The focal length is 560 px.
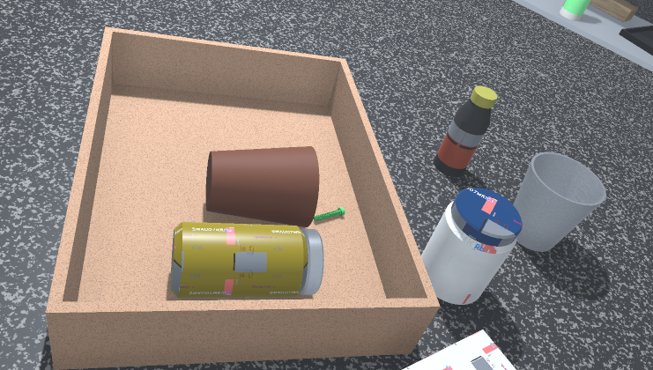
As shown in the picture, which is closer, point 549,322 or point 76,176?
point 76,176

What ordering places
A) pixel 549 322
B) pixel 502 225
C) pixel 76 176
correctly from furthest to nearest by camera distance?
pixel 549 322 → pixel 502 225 → pixel 76 176

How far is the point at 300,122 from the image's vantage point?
743 millimetres

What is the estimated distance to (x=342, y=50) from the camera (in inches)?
36.65

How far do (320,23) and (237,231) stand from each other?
601 mm

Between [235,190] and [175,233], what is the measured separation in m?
0.08

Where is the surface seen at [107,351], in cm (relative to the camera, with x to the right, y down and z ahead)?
(-16.6, 12.6, 42.6)

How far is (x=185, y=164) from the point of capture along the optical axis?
2.067 feet

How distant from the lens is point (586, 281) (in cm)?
65.2

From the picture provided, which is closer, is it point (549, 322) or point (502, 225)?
point (502, 225)

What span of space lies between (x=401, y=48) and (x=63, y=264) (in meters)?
0.73

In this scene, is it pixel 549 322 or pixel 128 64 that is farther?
pixel 128 64

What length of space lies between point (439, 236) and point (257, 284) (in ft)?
0.61

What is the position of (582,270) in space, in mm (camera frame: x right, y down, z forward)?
(310, 103, 665)

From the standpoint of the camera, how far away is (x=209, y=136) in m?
0.68

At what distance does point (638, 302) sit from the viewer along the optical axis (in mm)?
646

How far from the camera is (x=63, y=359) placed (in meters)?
0.42

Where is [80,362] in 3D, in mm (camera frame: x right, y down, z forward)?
(-188, 135, 430)

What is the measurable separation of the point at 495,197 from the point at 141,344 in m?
0.35

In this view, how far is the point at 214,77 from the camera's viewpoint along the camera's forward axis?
727 mm

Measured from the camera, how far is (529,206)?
0.64 meters

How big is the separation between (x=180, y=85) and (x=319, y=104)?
0.19m

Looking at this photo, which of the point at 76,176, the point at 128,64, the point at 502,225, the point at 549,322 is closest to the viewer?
the point at 76,176
